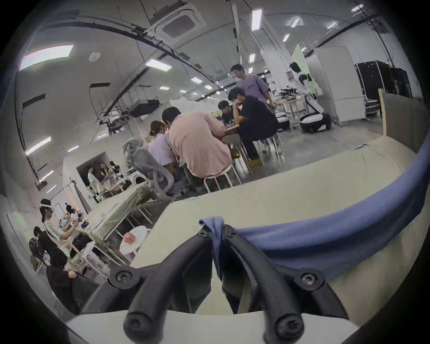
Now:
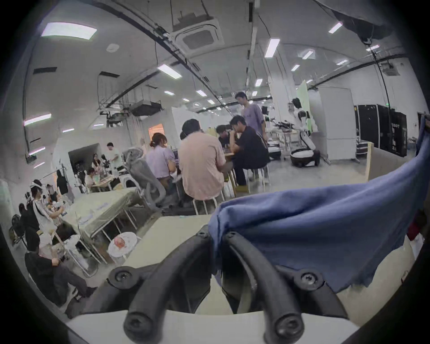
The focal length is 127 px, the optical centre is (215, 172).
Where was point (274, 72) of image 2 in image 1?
[265, 44]
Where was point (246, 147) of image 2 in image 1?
[251, 115]
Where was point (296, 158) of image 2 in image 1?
[306, 124]
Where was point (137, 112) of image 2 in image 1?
[136, 113]
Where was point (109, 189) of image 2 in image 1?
[121, 191]
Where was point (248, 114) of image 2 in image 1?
[248, 86]
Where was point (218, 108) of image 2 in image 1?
[217, 92]
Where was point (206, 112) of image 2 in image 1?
[206, 99]
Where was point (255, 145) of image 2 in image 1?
[260, 110]
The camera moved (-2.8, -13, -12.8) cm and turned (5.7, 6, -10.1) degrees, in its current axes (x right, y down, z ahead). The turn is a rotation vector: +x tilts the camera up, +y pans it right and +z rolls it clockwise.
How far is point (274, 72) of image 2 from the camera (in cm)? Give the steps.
Same point in image 1: (265, 44)
Lens distortion: too large to triangulate
Estimated depth ≈ 403.8 cm
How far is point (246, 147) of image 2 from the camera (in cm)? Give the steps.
Same point in image 1: (251, 115)
Lens distortion: too large to triangulate
Estimated depth ≈ 168.0 cm
